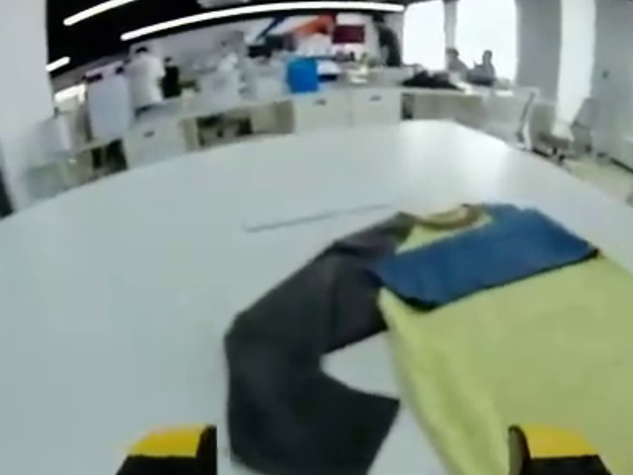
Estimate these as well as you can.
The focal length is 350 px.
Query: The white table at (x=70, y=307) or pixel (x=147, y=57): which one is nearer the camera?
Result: The white table at (x=70, y=307)
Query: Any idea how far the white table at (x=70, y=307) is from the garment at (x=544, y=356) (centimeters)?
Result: 52.9 centimeters
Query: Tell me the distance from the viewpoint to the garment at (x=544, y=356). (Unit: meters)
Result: 0.232 meters
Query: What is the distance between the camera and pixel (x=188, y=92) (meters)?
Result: 4.517 meters
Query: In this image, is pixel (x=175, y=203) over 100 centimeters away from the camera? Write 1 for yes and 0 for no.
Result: 0
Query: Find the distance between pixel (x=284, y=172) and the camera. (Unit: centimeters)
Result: 68.9 centimeters
